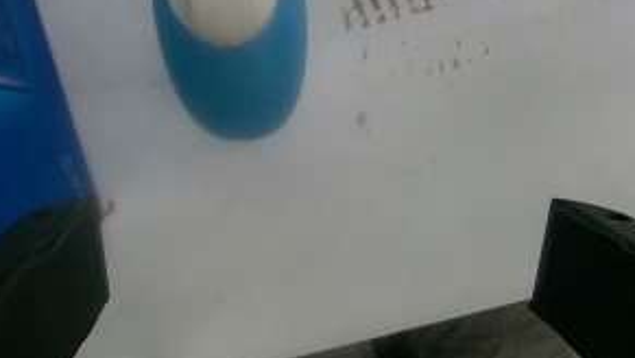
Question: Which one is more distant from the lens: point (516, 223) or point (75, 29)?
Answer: Point (516, 223)

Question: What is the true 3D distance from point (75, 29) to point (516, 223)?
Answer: 0.34 metres

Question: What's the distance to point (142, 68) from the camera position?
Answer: 0.31 metres

